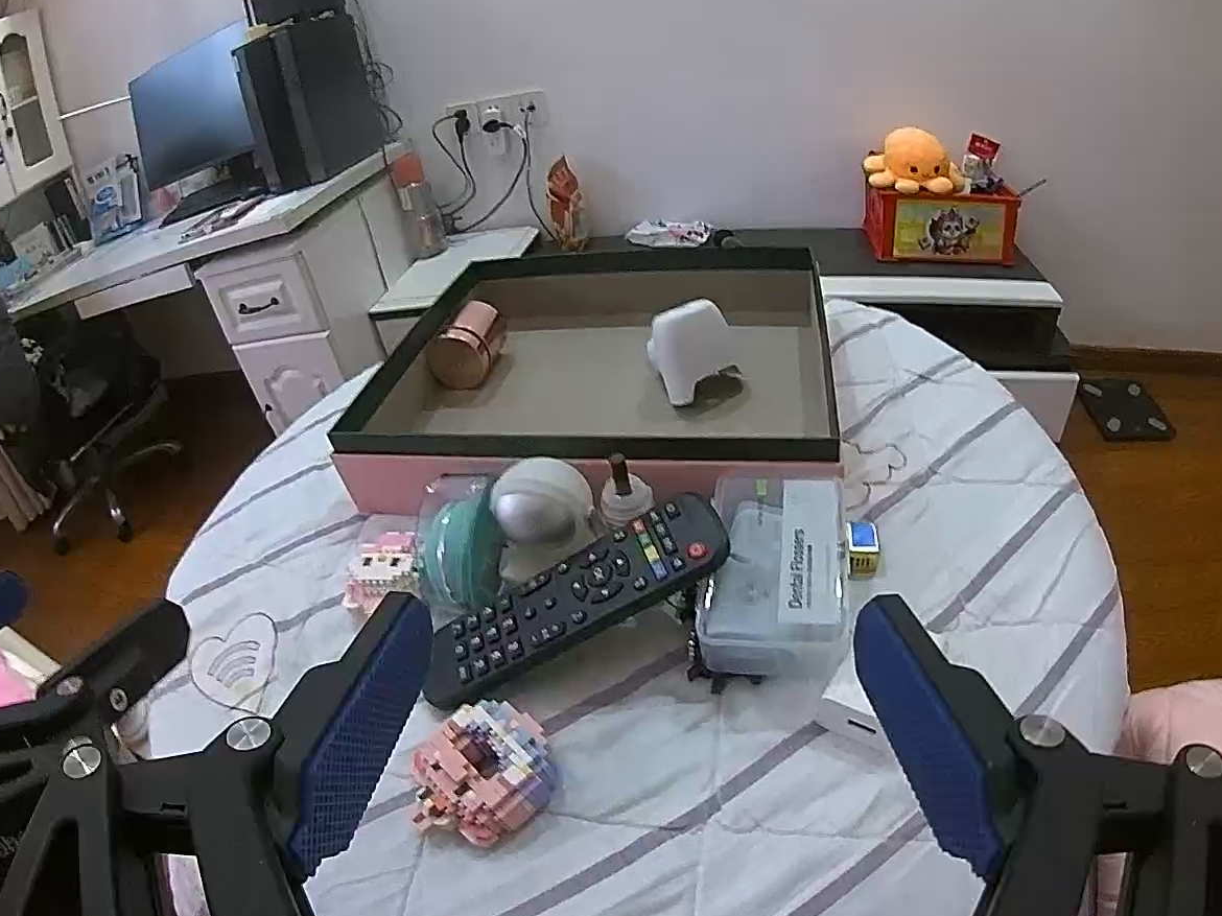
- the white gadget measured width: 2.1 in.
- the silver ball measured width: 1.8 in.
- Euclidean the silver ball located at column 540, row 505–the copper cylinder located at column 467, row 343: 7.7 in.
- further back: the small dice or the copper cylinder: The copper cylinder.
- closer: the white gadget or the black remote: The black remote.
